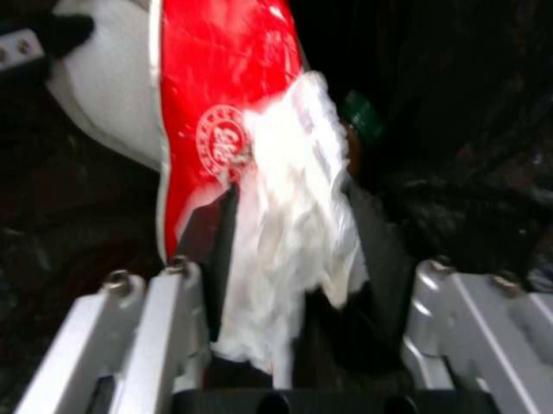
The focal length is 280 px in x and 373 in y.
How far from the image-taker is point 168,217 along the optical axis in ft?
0.691

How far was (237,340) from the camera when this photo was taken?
165mm

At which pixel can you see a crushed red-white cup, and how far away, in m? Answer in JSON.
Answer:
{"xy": [225, 85], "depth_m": 0.182}

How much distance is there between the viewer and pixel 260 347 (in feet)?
0.546

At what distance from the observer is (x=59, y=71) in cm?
17.2

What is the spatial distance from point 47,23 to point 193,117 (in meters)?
0.086

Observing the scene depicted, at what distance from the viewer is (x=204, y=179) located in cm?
19.7

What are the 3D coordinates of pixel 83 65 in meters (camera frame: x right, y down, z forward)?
(-0.124, -0.068, 0.177)

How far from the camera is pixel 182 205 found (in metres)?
0.207

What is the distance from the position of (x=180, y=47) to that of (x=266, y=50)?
0.056 meters

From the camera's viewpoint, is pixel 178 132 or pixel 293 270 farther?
pixel 178 132

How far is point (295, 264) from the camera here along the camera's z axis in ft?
0.476

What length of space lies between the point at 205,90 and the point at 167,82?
0.025 m

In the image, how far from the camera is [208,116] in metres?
0.188

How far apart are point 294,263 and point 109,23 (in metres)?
0.162

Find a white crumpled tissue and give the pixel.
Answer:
(287,242)

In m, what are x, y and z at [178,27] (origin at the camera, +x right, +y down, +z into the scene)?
(-0.063, -0.086, 0.177)
